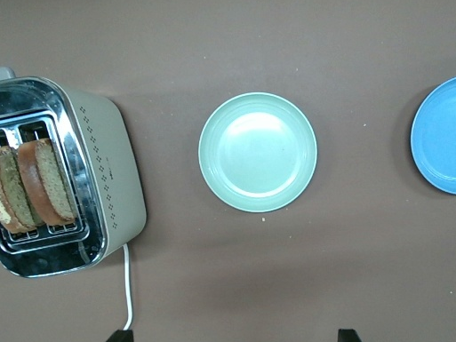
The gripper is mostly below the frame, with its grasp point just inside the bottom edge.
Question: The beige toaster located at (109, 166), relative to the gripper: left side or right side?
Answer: Left.

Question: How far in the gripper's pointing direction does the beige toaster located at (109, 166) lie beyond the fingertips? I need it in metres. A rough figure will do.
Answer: 0.33 m.

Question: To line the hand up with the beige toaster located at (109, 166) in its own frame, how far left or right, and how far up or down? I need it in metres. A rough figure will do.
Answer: Left: 0.20 m, up: 0.09 m.

